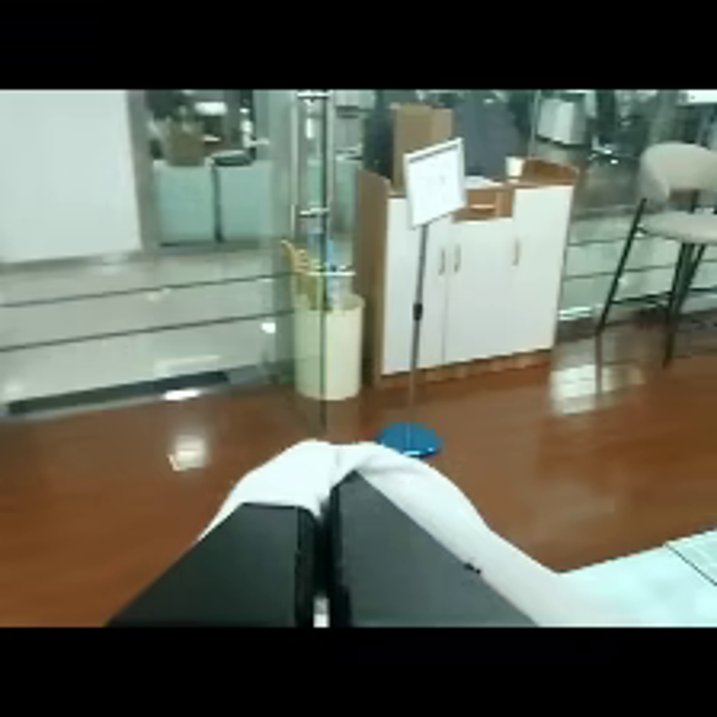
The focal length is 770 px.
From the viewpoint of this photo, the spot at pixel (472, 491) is 73 in away.
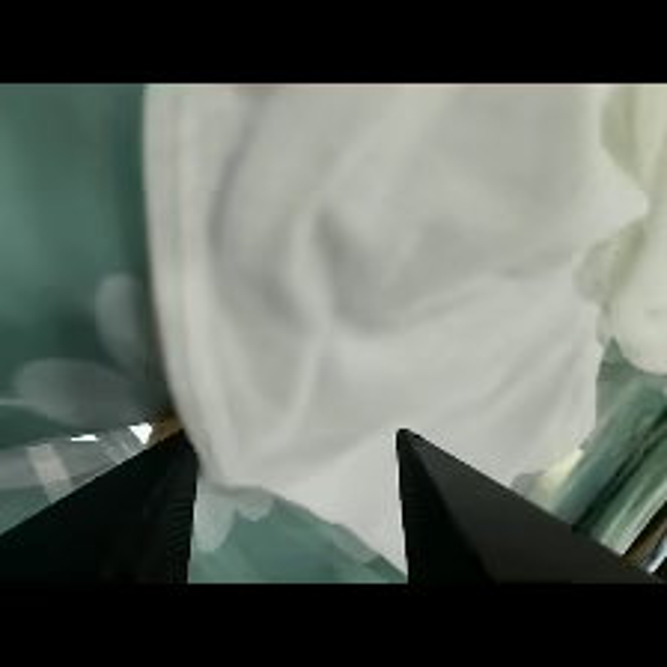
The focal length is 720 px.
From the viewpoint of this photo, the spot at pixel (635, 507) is 29 in away.
